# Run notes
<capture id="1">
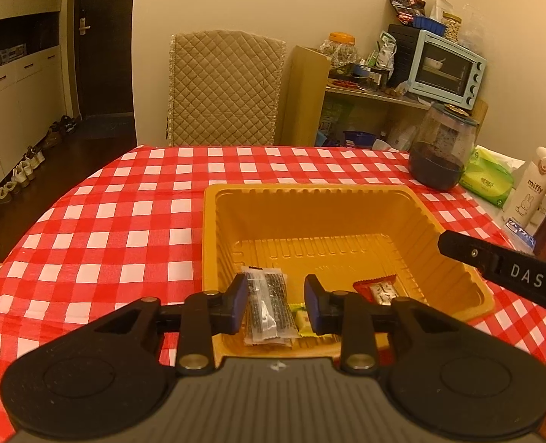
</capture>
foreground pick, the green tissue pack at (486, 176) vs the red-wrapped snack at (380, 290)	the red-wrapped snack
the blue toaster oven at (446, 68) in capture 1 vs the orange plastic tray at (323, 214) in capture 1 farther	the blue toaster oven
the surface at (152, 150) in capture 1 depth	19.9 inches
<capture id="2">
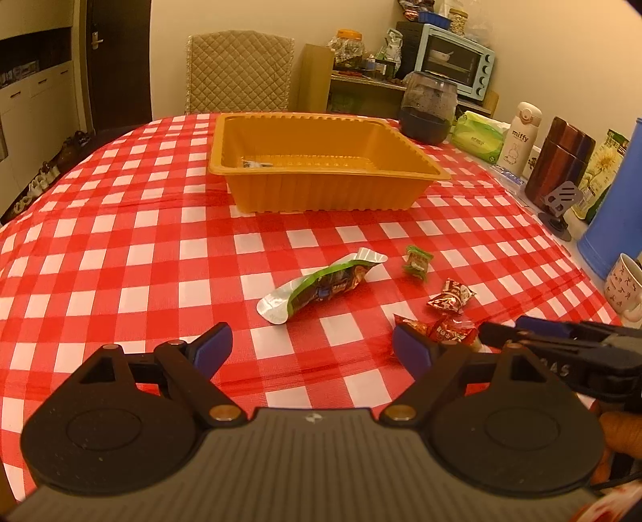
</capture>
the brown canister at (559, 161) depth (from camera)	17.2 inches
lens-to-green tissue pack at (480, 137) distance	25.1 inches
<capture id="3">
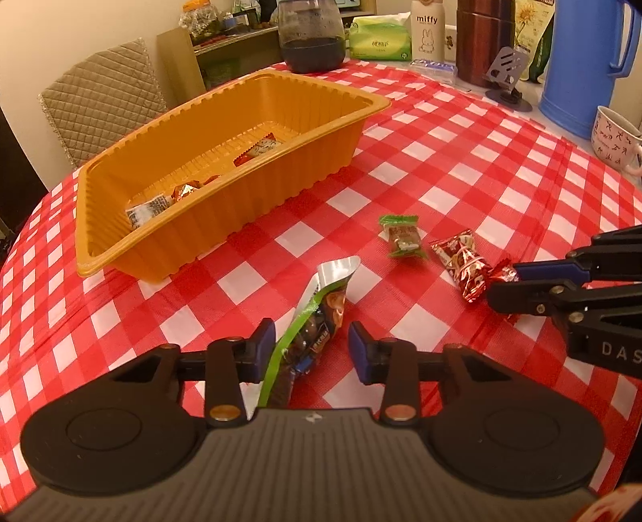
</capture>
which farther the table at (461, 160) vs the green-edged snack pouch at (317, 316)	the table
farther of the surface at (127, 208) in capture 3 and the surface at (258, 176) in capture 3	the surface at (127, 208) in capture 3
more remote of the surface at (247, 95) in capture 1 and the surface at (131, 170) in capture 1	the surface at (247, 95) in capture 1
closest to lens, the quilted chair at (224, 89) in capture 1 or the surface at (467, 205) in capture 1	the surface at (467, 205) in capture 1
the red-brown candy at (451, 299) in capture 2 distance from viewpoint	10.1 inches
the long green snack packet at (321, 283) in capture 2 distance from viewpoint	9.1 inches
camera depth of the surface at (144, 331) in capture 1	2.9 inches
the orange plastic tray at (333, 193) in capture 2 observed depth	13.0 inches
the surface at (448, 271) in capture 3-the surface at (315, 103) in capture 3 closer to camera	the surface at (448, 271) in capture 3
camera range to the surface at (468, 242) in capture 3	7.7 inches
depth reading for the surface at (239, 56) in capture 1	36.9 inches
